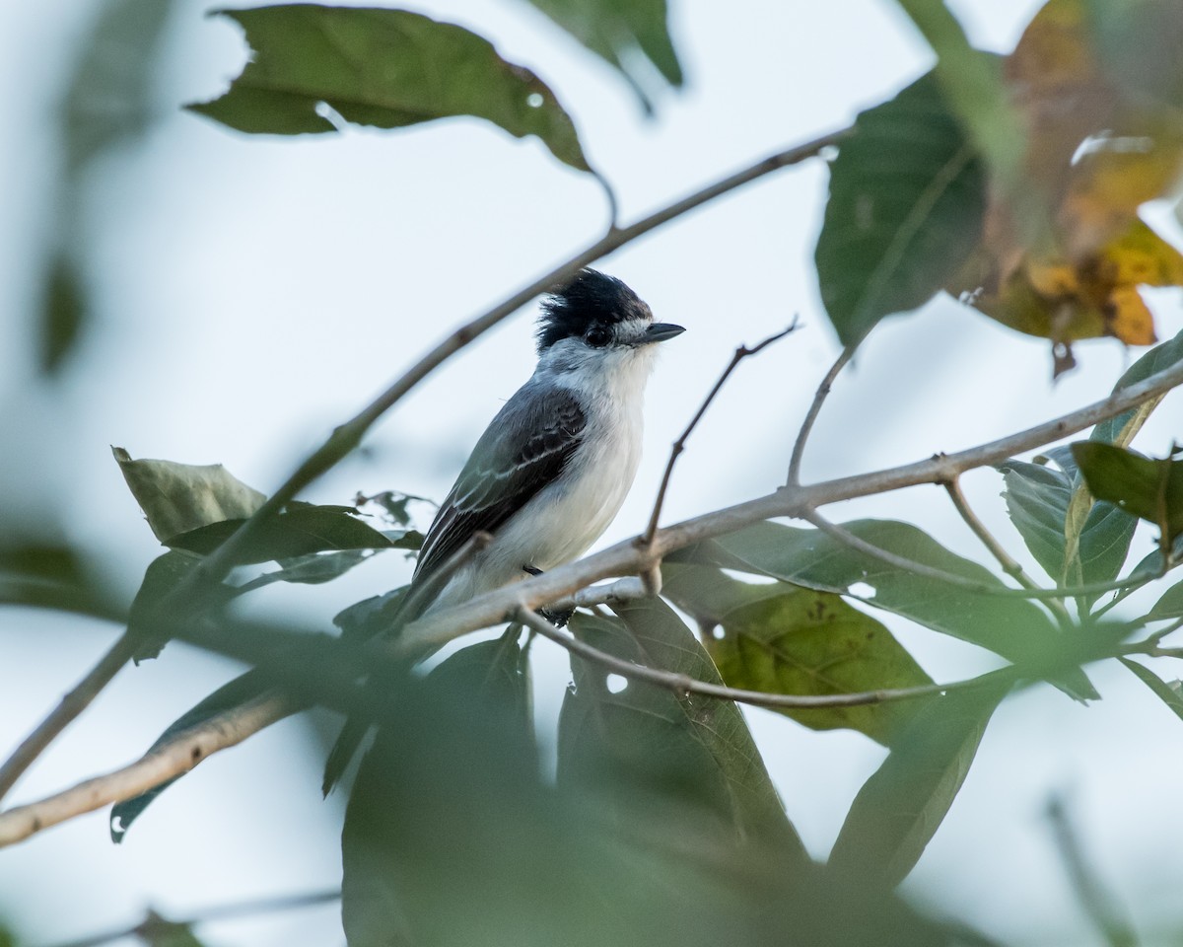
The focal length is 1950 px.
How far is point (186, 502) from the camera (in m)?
0.27
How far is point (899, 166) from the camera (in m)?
0.22
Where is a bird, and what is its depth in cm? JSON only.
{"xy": [543, 461], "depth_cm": 41.1}
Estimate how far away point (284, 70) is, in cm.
23.6
